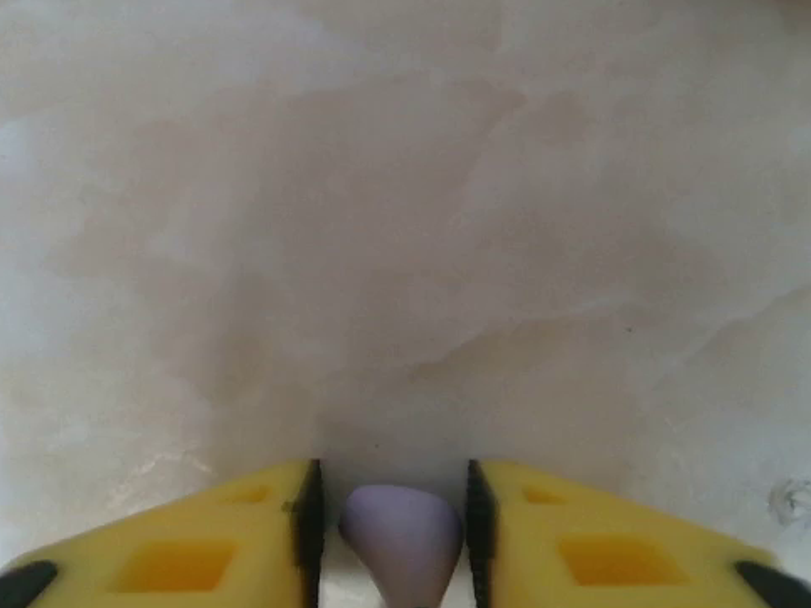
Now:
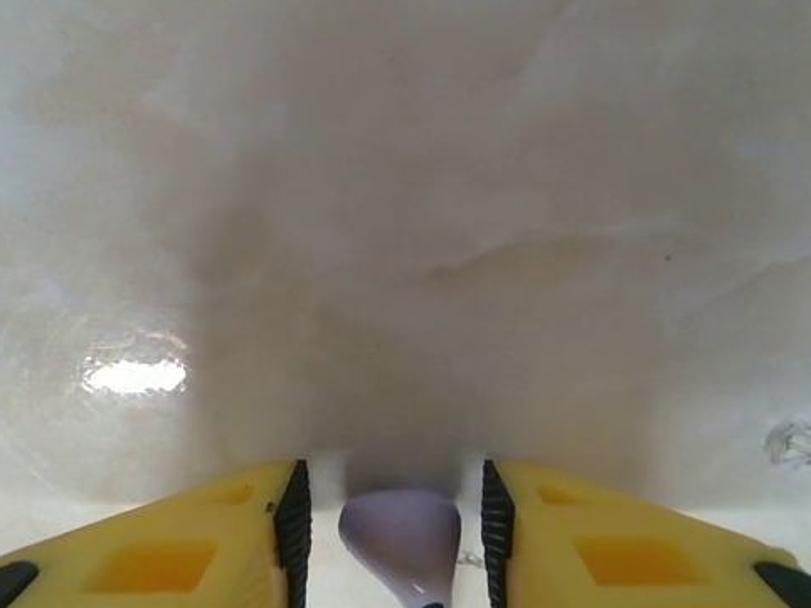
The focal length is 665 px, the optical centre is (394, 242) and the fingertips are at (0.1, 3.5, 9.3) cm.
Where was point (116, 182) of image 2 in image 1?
[131, 320]
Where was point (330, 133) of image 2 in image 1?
[311, 256]
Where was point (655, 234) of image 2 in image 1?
[613, 310]
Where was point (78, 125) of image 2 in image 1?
[96, 274]
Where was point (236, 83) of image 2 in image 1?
[227, 223]
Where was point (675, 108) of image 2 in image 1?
[606, 197]
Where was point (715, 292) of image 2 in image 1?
[681, 356]
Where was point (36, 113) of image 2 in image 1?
[61, 268]
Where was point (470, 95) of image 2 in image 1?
[426, 209]
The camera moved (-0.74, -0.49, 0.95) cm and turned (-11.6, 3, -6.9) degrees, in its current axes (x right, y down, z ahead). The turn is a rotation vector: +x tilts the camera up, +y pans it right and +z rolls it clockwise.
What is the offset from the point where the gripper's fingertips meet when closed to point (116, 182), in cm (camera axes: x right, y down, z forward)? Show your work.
Same point in image 1: (131, 320)
Lens distortion: small
With the camera's turn undone = (131, 320) rotated by (11.6, -3, 6.9) degrees = (90, 150)
Parallax in y = 150 - 182 = -32 px
Pixels from centre = 150 - 242 = -92 px
Depth = (focal length × move down - pixels from centre × move ahead) / parallax = (665 × (-0.49) - (-92) × 0.95) / (-32) = (-325.85 - (-87.4)) / (-32) = -238.45 / (-32) = 7.5 cm
Right of the camera = (x - centre x) × depth / focal length = (116 - 394) × 7.5 / 665 = -3.1 cm
Down from the camera = (y - centre y) × depth / focal length = (182 - 242) × 7.5 / 665 = -0.7 cm
Offset = (right, down, depth) - fingertips = (-3.1, -0.7, 7.5) - (0.1, 3.5, 9.3) = (-3.2, -4.2, -1.8) cm
Is that point where the fingertips would close? no
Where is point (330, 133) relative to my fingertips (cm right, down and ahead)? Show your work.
Same point in image 1: (311, 256)
Lens distortion: small
With the camera's turn undone = (311, 256) rotated by (11.6, -3, 6.9) degrees = (281, 107)
Parallax in x = 281 - 330 = -49 px
Pixels from centre = 281 - 394 = -113 px
Depth = (focal length × move right - pixels from centre × move ahead) / parallax = (665 × (-0.74) - (-113) × 0.95) / (-49) = (-492.1 - (-107.35)) / (-49) = -384.75 / (-49) = 7.9 cm
Right of the camera = (x - centre x) × depth / focal length = (330 - 394) × 7.9 / 665 = -0.8 cm
Down from the camera = (y - centre y) × depth / focal length = (133 - 242) × 7.9 / 665 = -1.3 cm
Offset = (right, down, depth) - fingertips = (-0.8, -1.3, 7.9) - (0.1, 3.5, 9.3) = (-0.9, -4.8, -1.4) cm
Is that point where the fingertips would close? no
